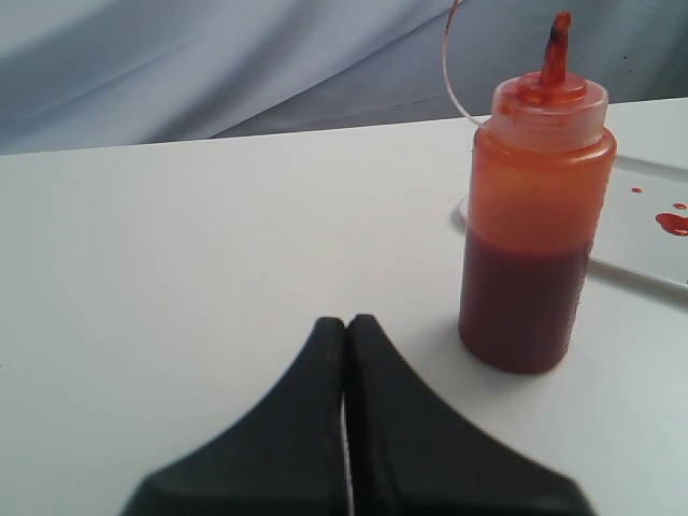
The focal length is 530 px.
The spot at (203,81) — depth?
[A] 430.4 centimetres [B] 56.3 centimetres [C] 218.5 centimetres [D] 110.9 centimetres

D

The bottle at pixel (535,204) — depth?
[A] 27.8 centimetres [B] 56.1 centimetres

A

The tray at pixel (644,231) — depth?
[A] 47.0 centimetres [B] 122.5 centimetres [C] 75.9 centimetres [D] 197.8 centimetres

A

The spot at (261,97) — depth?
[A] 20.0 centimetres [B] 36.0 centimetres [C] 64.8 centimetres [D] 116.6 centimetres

D

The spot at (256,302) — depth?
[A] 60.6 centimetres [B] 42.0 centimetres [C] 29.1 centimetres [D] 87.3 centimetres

B

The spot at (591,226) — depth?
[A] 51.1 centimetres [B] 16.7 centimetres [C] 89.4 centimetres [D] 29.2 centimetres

D

